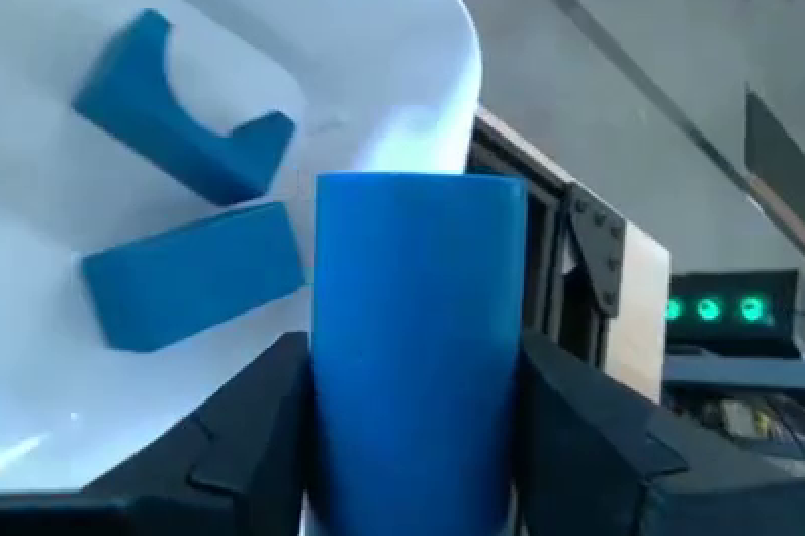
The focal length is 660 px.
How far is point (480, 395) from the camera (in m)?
0.08
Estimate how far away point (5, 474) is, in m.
0.18
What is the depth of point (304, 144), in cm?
26.1
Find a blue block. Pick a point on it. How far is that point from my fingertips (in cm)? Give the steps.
Where the fingertips would meet: at (402, 356), depth ≈ 10.9 cm
Blue block: at (183, 280), depth ≈ 19.1 cm
Forward = object depth - fingertip depth = 19.1 - 10.9 = 8.2 cm
Right of the fingertips ≈ -5.6 cm
Down from the fingertips ≈ -0.8 cm
Total distance = √(forward² + right² + down²) = √(8.2² + (-5.6)² + (-0.8)²) = 10.0 cm
